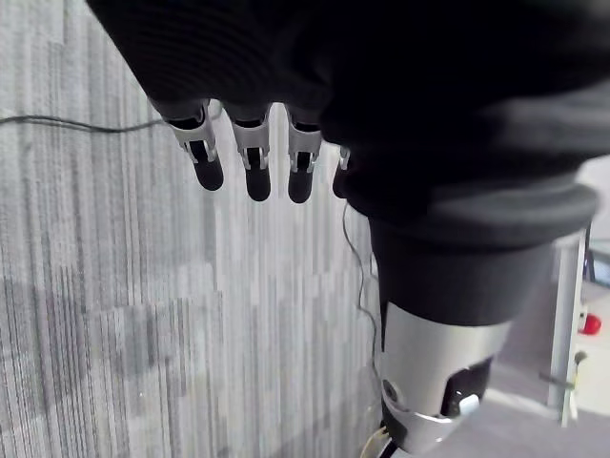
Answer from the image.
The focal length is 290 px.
Q: Which object has the greater depth, the surface at (94, 417) or the surface at (428, 377)? Format: JSON
A: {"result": "surface at (94, 417)"}
Q: Looking at this photo, what's the depth of the surface at (186, 189)? (Unit: inches) Format: JSON
A: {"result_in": 27}
Q: The surface at (329, 388) is how far from the camera? (Unit: inches) Format: JSON
A: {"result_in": 45}
Q: How far does the surface at (442, 361) lie from the point of view of this shot? (Unit: inches) Format: JSON
A: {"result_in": 3}
Q: What's the range from the camera to the surface at (140, 72)? (Unit: inches) Format: JSON
A: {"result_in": 3}
Q: How far is it from the surface at (329, 388) over to the surface at (442, 361)? (Unit: inches) Format: JSON
A: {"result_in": 47}
